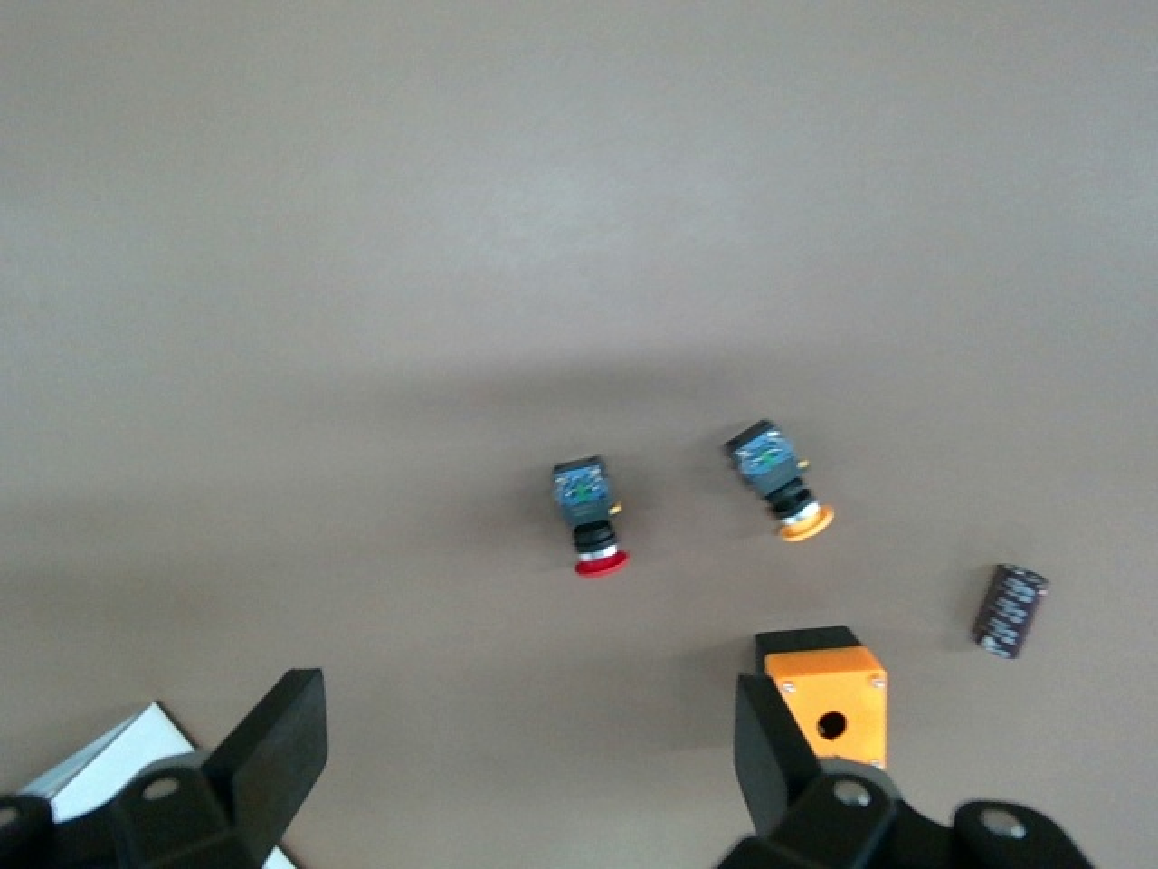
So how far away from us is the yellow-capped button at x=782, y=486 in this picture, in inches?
18.5 inches.
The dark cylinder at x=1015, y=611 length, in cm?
6.7 centimeters.
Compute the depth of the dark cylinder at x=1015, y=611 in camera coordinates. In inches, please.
It's about 19.3 inches away.
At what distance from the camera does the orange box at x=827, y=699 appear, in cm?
46.5 centimeters or so.
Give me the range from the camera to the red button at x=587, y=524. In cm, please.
The camera is 47.7 centimeters from the red button at x=587, y=524.
